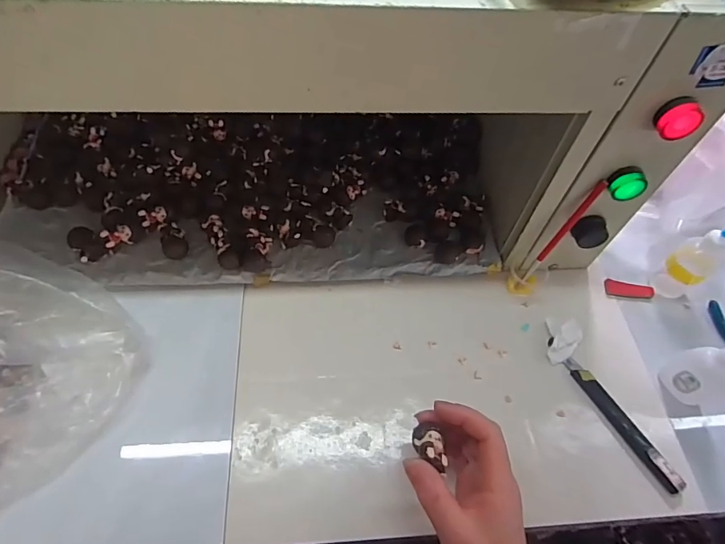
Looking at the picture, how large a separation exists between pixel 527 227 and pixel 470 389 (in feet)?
0.54

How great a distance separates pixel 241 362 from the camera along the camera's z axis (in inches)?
16.87

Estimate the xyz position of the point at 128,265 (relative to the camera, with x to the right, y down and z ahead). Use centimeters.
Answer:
(-24.0, -0.7, 46.2)

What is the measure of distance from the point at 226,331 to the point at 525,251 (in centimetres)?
31.4

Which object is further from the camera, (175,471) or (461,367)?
(461,367)

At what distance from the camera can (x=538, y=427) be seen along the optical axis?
41.0cm

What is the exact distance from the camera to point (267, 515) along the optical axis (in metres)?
0.36

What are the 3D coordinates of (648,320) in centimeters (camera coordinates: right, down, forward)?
(29.3, 5.0, 46.8)

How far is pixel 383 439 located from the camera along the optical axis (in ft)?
1.31

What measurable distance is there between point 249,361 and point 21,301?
0.21 m

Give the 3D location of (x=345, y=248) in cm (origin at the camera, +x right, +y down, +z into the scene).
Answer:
(-1.9, -2.6, 49.3)

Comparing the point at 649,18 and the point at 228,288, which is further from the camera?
the point at 228,288

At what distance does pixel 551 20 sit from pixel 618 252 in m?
0.36

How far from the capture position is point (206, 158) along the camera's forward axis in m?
0.53

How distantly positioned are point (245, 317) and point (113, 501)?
185 mm

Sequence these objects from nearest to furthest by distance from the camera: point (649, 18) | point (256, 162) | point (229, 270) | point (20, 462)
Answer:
1. point (649, 18)
2. point (20, 462)
3. point (229, 270)
4. point (256, 162)

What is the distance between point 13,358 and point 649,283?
634 millimetres

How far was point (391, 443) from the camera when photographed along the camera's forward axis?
39.8 centimetres

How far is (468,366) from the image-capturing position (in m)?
0.44

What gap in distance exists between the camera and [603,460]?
1.314 ft

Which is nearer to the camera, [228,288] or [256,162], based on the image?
[228,288]

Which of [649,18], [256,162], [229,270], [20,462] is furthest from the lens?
[256,162]

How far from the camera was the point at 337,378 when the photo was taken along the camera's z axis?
16.86 inches
